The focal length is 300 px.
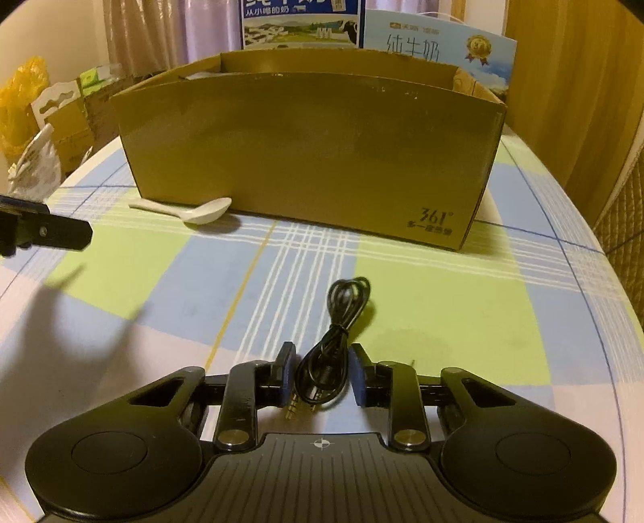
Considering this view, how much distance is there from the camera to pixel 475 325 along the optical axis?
7.40 inches

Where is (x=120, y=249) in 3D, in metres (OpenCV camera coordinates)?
(-0.188, -0.027, 0.241)

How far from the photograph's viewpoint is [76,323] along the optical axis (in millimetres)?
181

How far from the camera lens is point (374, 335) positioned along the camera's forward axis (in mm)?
185

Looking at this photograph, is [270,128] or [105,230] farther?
[105,230]

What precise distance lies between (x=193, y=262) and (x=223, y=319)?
0.066 meters

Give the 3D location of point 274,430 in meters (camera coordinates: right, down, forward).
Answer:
(-0.024, 0.079, 0.142)

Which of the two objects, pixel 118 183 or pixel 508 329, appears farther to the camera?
pixel 118 183

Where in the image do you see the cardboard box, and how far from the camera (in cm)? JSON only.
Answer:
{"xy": [314, 153], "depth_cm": 20.7}

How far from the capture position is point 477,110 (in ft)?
0.488

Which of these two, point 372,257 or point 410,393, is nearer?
point 410,393

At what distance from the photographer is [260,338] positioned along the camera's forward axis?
0.182 m

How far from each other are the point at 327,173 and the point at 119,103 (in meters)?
0.214

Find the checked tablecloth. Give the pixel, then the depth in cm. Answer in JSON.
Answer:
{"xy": [443, 314], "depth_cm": 19.5}

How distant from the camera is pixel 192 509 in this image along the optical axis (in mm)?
36

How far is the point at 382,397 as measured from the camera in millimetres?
93

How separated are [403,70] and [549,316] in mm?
318

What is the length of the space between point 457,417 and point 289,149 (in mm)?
202

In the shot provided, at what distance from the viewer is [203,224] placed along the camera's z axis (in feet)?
0.864

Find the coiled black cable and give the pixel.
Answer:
[333,346]
